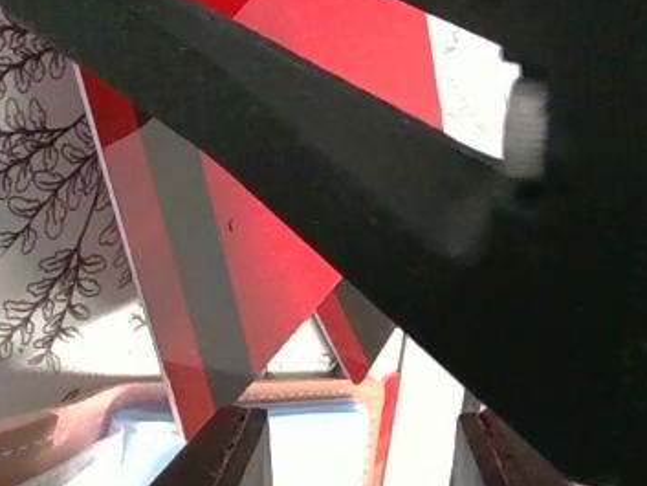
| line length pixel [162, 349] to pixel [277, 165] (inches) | 2.0 |
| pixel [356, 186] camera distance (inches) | 2.4 |
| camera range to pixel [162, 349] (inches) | 4.4 |
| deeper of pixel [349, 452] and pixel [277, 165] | pixel [349, 452] |
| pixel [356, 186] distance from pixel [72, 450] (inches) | 2.7 |
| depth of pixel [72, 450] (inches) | 4.4 |
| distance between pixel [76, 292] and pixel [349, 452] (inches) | 2.9 |
